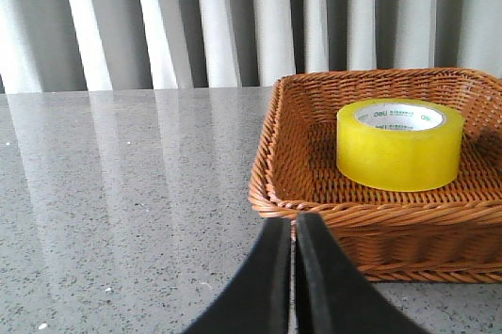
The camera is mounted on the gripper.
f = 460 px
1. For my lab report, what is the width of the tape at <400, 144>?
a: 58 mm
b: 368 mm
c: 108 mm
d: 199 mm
c
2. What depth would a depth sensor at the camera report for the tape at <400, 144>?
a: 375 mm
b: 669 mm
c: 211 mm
a
